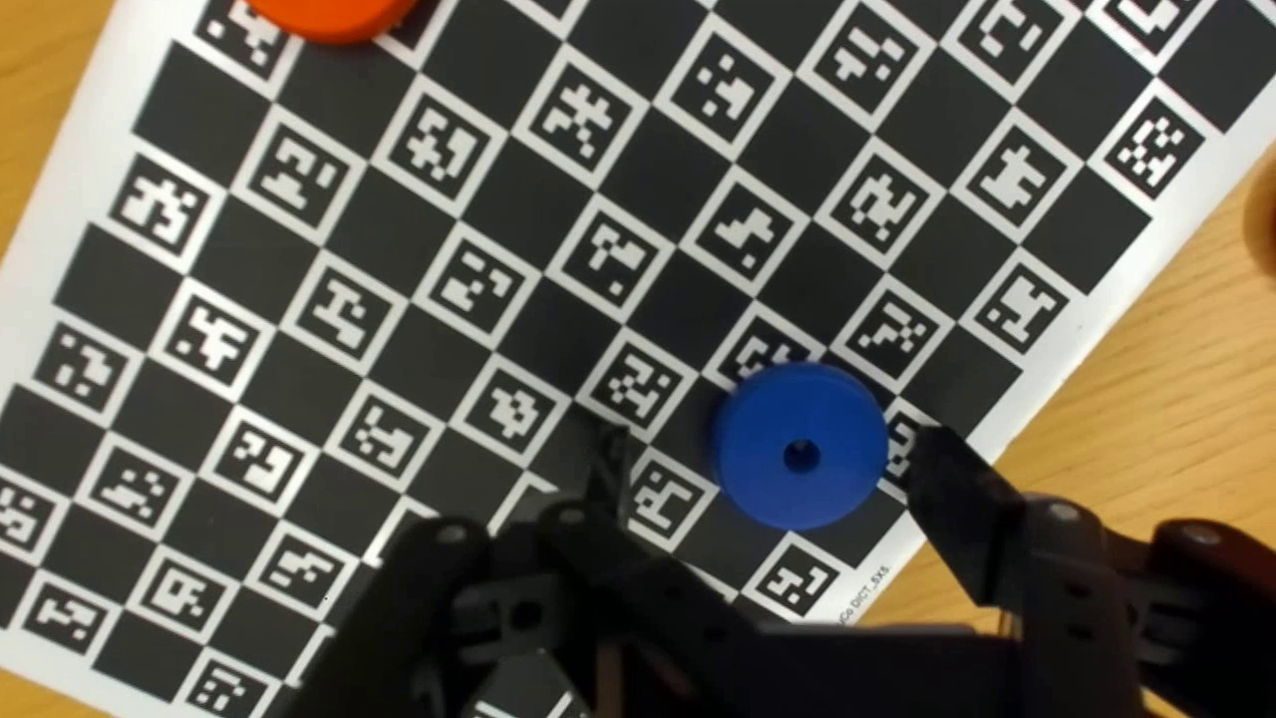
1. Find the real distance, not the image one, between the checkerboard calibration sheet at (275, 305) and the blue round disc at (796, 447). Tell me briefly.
About 11.5 cm apart.
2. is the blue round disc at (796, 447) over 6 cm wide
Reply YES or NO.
NO
